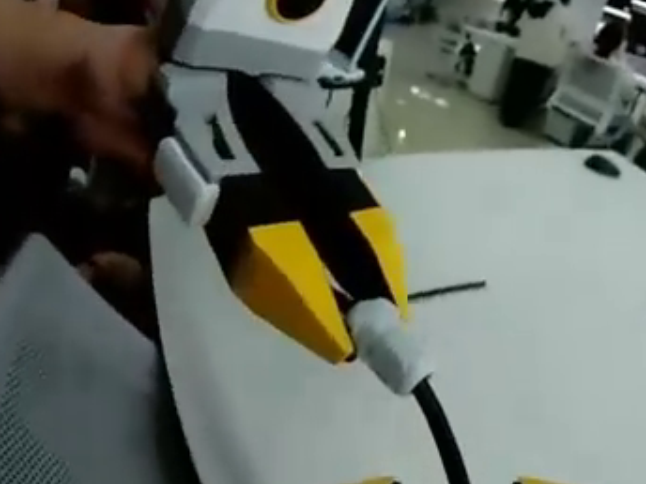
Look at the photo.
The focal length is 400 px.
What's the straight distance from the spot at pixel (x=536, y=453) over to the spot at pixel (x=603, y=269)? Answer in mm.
340
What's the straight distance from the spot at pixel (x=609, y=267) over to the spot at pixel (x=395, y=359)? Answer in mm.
527
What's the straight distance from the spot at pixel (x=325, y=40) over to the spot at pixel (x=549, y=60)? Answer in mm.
3356
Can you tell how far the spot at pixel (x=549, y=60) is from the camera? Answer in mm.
2641
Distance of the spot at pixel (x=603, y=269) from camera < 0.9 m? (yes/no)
yes
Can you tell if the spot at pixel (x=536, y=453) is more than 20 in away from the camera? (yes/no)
no
